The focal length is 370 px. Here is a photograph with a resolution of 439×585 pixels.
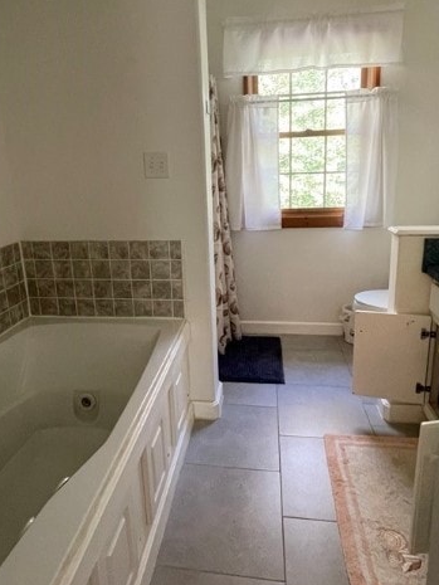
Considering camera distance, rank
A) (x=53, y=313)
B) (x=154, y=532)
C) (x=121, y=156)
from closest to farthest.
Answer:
(x=154, y=532) → (x=121, y=156) → (x=53, y=313)

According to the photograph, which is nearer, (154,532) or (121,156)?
(154,532)

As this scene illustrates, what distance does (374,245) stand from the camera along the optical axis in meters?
2.65

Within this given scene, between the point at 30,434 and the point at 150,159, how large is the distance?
4.28 ft

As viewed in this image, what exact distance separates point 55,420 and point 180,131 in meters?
1.40

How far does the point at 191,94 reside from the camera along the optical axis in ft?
4.90

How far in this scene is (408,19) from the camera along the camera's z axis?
2.15 metres

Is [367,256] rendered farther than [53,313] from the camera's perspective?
Yes

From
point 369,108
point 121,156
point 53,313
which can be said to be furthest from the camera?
point 369,108

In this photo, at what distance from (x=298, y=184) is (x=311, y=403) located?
145cm

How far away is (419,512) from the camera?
3.74 ft

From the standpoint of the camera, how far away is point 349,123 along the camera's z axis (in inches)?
92.4

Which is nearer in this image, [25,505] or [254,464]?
[25,505]

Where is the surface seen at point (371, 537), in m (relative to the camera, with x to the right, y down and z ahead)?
(0.54, 0.86, 1.45)

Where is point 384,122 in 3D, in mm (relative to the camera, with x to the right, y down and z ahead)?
(1046, -1099, 2301)

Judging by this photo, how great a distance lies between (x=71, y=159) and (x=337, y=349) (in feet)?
6.93

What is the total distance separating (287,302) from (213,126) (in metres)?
1.39

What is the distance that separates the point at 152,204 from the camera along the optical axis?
66.4 inches

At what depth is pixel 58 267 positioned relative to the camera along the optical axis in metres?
1.83

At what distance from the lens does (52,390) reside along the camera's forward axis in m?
1.73

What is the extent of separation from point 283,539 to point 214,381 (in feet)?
2.43

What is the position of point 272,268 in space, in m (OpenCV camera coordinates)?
(0.39, -0.20, 2.78)

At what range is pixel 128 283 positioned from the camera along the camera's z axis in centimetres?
182
